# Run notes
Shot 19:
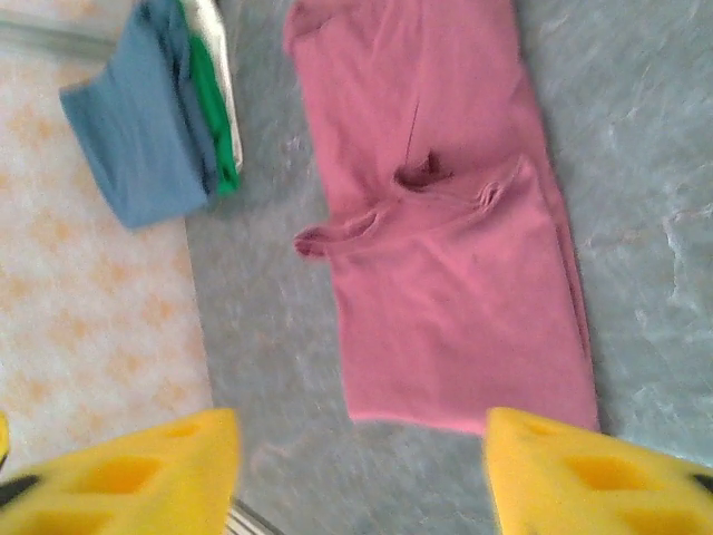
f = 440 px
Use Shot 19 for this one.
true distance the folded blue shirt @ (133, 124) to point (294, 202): 8.7 inches
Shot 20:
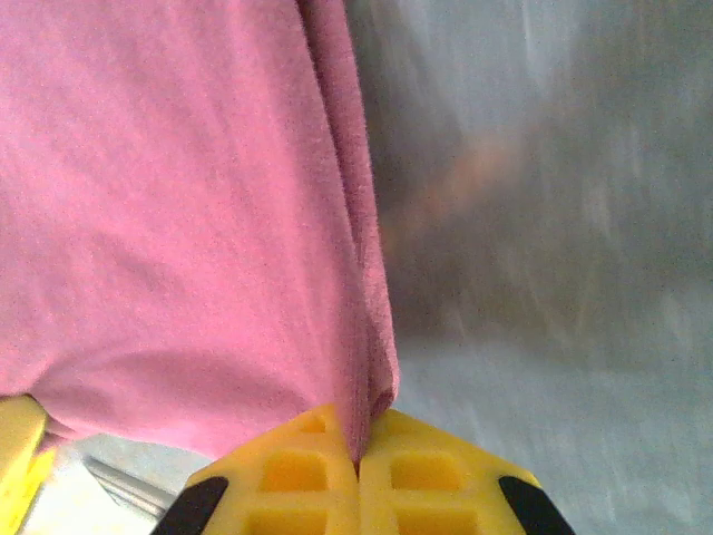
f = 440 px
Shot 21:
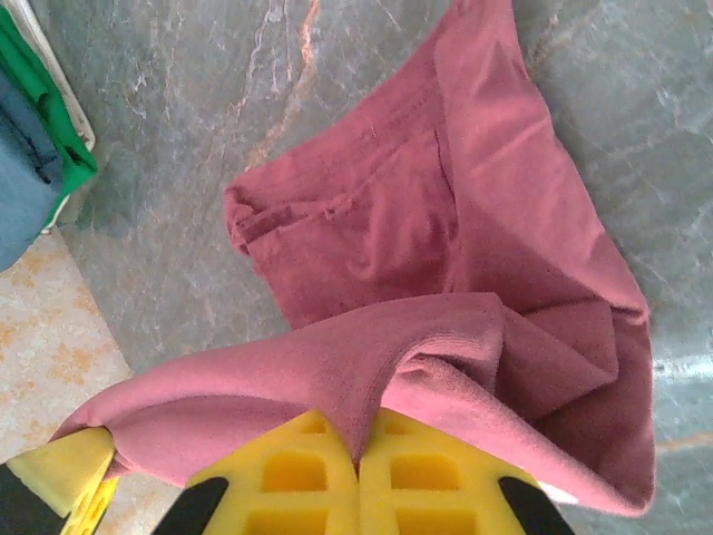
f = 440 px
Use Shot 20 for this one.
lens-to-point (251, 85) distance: 3.3 inches
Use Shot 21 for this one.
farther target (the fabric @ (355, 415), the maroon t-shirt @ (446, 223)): the maroon t-shirt
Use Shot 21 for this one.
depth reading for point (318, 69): 9.0 inches
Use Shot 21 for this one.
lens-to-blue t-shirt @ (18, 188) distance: 13.2 inches
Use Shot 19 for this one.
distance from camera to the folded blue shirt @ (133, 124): 19.6 inches
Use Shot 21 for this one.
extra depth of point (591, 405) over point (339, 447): 4.0 inches
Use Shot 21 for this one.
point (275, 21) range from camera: 9.2 inches
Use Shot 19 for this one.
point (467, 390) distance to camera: 12.2 inches
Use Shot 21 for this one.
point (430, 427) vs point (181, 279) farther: point (181, 279)
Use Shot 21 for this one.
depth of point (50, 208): 14.2 inches
